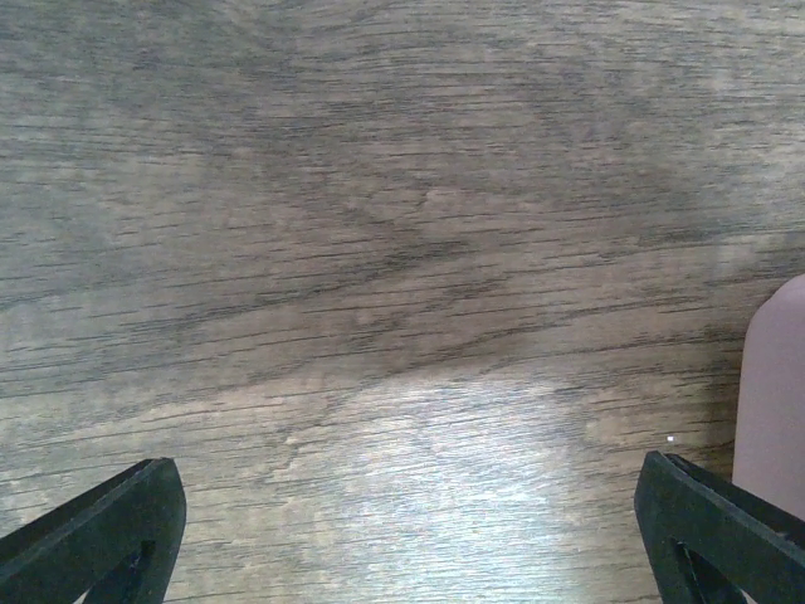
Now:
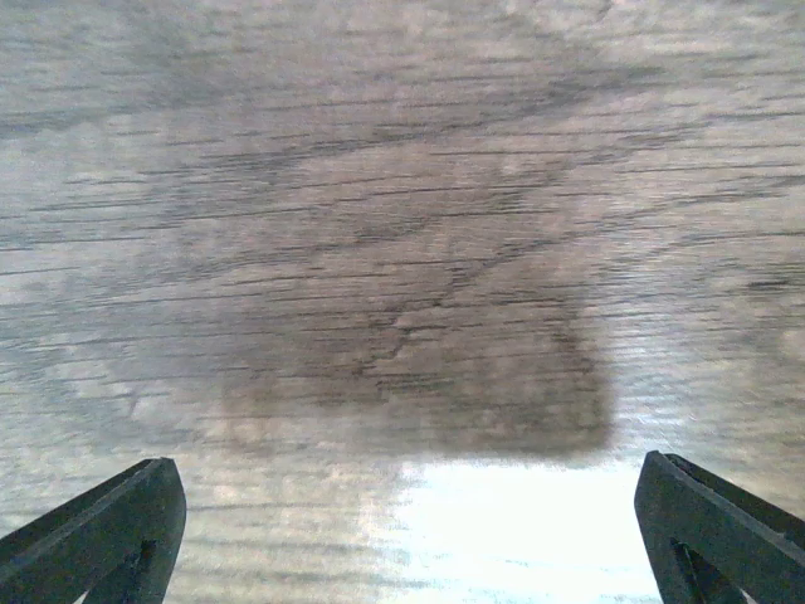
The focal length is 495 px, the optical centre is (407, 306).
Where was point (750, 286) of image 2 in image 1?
[556, 391]
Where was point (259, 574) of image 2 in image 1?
out of view
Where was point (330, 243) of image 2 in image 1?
[228, 383]
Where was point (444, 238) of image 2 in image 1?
[318, 374]
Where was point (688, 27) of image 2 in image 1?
[484, 211]
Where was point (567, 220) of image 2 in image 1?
[411, 353]
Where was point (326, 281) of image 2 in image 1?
[228, 412]
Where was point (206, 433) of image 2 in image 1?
hidden
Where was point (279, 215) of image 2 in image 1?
[186, 365]
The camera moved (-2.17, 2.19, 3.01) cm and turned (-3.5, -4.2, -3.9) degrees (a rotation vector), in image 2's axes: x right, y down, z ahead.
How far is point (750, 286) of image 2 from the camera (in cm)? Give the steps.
Same point in image 1: (556, 391)
Lens distortion: small
Without the rotation = (556, 391) rotated by (3.5, 4.2, 3.9) degrees = (590, 373)
Parallax in x = 590 - 750 = -160 px
Pixels from centre = 590 - 407 = 183 px
Depth = (focal length * move right - pixels from centre * move ahead) / parallax = (495 * (-2.17) - 183 * 3.01) / (-160) = (-1074.15 - 550.83) / (-160) = -1624.98 / (-160) = 10.2 cm
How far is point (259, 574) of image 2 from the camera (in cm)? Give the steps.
Same point in image 1: out of view, so can't triangulate
Depth by eye: about 11.7 cm
